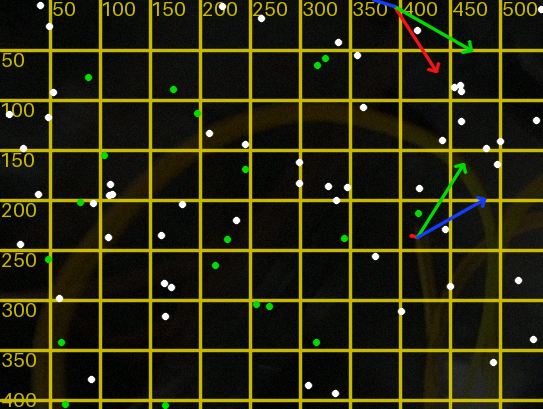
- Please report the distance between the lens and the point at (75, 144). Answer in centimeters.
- It's 26.2 cm away.
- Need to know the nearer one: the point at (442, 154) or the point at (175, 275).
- The point at (442, 154) is nearer.
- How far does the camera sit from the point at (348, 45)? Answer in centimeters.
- About 24.9 cm from the camera.
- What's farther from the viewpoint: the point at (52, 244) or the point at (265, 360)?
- It would be the point at (52, 244).
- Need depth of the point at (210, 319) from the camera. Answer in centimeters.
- Estimated at 18.2 cm.
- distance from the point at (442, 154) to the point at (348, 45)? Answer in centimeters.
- It comes to 8.5 cm.
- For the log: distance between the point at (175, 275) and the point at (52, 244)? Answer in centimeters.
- Around 4.1 cm, point to point.
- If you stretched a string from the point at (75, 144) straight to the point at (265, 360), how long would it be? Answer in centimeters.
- Estimated: 11.5 cm.
